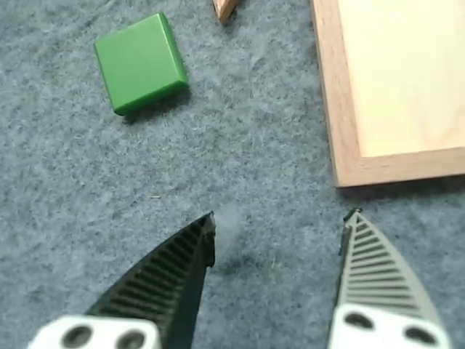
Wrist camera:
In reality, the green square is 0.04 metres wide.
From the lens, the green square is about 0.14 metres away.
